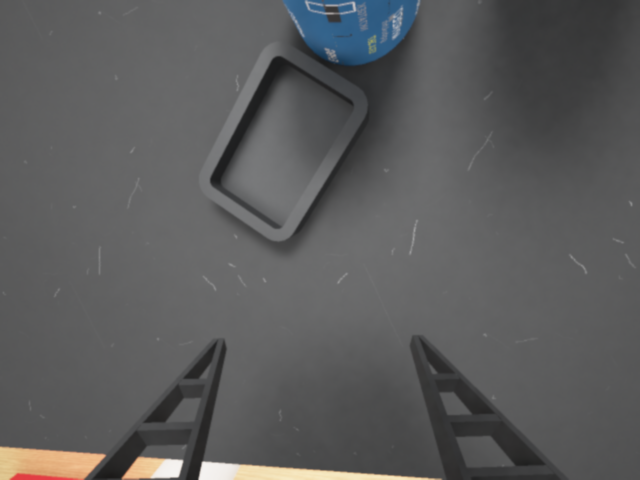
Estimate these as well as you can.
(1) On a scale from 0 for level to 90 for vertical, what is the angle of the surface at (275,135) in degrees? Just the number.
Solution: 0
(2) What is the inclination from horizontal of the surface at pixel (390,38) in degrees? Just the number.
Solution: 90
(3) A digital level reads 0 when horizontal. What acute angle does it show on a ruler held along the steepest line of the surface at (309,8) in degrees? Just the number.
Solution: 90
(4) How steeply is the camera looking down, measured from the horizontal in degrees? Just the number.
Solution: 76
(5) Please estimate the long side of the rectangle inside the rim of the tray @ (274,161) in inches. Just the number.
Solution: 3
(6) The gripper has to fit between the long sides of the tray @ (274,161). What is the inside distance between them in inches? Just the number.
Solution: 2
